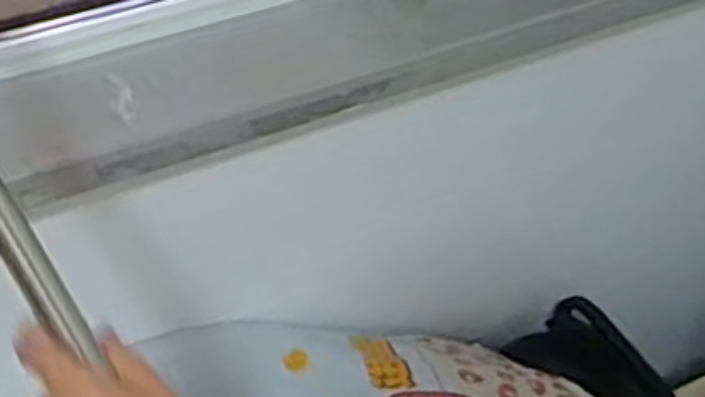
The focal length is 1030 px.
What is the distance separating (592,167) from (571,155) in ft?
0.106

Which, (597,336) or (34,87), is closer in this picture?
(34,87)

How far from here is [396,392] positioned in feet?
3.093

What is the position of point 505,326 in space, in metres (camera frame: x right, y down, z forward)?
(0.230, 0.192, 1.549)

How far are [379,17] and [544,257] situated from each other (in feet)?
2.321

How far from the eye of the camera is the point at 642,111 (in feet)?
4.404

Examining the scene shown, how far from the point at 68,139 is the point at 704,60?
84.8 centimetres

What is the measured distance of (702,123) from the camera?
1.320 m

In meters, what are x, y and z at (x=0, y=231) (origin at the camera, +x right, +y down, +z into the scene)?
(-0.162, 0.015, 0.480)

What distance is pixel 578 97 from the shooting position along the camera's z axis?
137.1 centimetres

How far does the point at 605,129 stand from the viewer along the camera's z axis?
137.8cm

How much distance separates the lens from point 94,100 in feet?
2.474

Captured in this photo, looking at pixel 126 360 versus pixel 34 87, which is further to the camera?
pixel 34 87

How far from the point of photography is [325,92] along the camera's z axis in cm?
79.5

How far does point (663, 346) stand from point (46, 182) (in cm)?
101.6

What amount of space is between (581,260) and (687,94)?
29.8 centimetres

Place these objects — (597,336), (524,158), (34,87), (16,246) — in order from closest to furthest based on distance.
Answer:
(16,246) < (34,87) < (597,336) < (524,158)

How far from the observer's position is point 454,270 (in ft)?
5.043

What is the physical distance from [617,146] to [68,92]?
851 millimetres

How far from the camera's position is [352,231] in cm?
154.4

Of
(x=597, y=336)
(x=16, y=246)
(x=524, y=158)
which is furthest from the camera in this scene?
(x=524, y=158)

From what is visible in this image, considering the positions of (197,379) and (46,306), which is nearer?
(46,306)

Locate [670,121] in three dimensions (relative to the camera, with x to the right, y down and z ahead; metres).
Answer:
(0.420, -0.102, 1.340)
